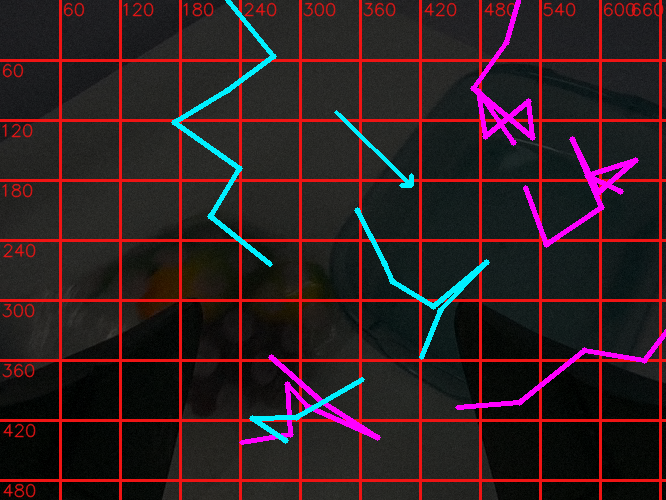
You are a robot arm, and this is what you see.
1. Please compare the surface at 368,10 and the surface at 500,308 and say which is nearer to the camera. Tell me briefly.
The surface at 500,308 is closer to the camera.
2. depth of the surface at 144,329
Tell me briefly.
4.5in.
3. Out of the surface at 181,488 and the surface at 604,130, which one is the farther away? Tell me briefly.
Farther: the surface at 604,130
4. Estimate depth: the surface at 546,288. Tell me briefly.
It's 17.7in away.
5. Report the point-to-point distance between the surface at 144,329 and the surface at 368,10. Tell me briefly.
approx 29.1in
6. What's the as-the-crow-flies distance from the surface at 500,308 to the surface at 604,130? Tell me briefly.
Just about 9.2in.
